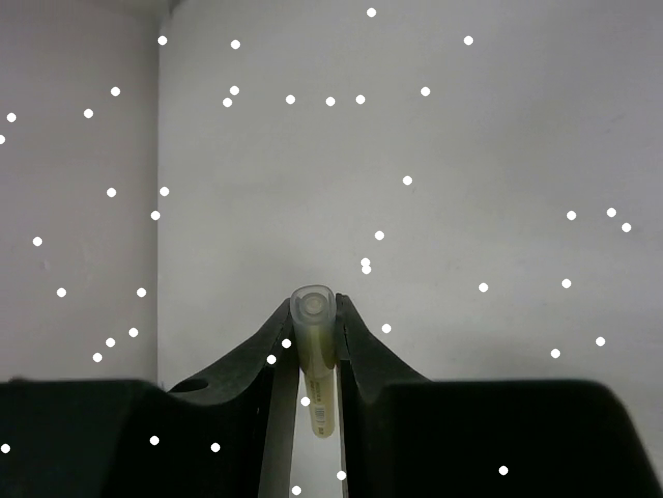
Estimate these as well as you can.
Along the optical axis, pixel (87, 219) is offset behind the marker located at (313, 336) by 58.8 centimetres.
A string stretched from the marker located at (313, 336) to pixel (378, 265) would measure 21.4 centimetres.
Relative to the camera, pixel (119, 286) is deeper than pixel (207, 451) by 70.5 centimetres.
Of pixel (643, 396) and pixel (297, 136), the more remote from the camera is pixel (297, 136).
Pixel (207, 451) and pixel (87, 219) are 79.0 centimetres apart.
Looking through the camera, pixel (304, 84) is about 40.7 centimetres away.
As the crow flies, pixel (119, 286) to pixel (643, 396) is 78.1 centimetres.
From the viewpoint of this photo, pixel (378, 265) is 33.6 centimetres away.
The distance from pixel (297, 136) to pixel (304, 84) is 5.1 centimetres.
